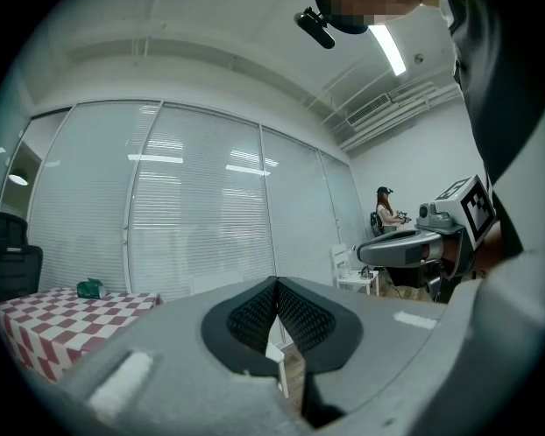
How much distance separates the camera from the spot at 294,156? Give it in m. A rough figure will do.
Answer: Approximately 1.61 m
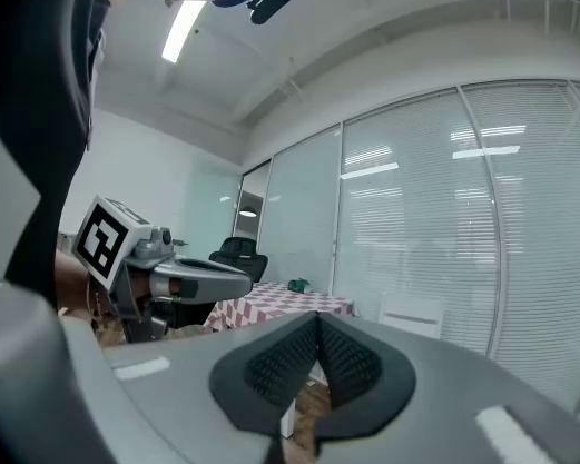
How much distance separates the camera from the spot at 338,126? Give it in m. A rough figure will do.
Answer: Approximately 1.51 m
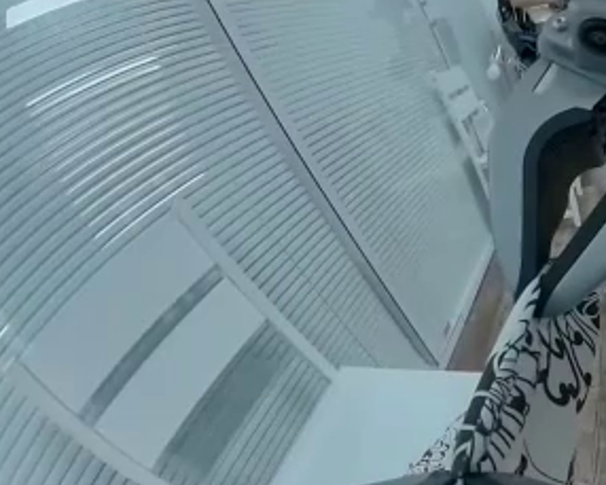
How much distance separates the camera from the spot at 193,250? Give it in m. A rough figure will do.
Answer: Approximately 0.58 m
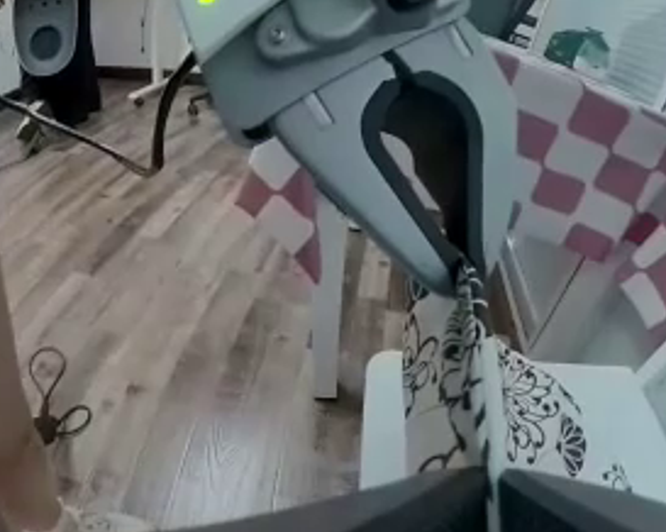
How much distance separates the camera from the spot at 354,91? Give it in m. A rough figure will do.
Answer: Approximately 0.14 m
